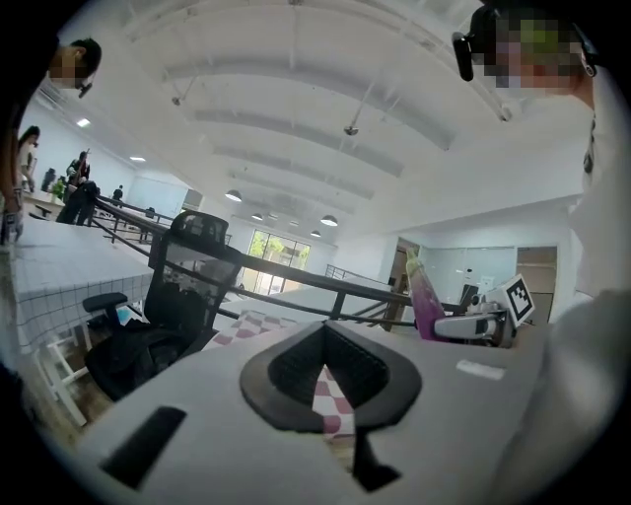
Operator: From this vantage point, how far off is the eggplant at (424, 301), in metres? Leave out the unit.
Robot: 0.19
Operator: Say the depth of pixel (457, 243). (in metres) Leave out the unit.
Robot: 2.89
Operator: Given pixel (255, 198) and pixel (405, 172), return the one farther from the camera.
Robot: pixel (255, 198)
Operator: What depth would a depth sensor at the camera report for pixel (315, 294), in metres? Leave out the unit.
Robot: 2.21
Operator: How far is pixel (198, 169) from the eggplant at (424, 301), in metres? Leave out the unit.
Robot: 5.72
